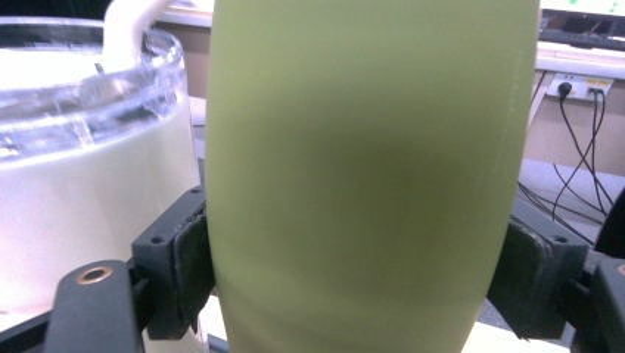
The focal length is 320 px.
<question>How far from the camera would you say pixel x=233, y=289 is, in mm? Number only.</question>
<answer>73</answer>
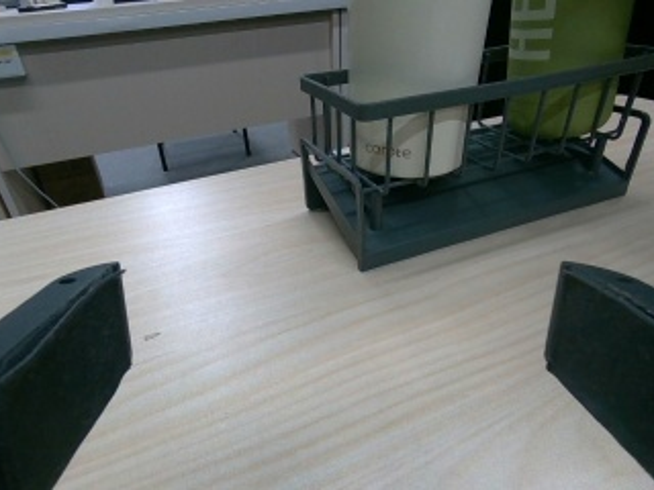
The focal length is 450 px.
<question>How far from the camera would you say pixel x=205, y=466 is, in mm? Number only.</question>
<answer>175</answer>
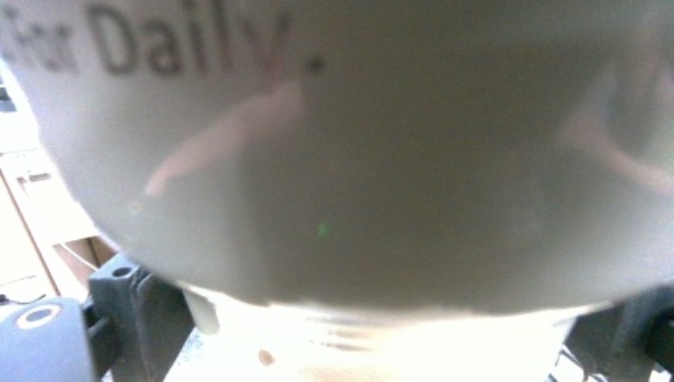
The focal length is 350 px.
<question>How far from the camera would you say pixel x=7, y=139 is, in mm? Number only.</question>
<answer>1051</answer>
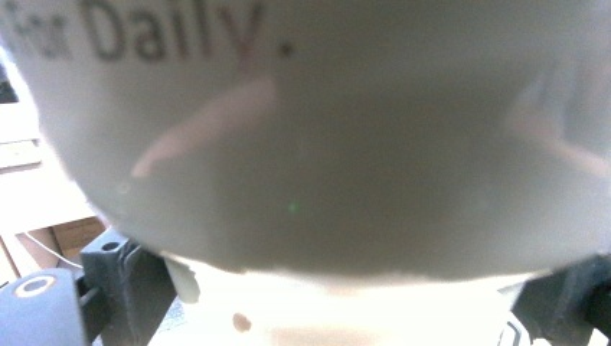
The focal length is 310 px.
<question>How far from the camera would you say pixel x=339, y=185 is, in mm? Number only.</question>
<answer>48</answer>
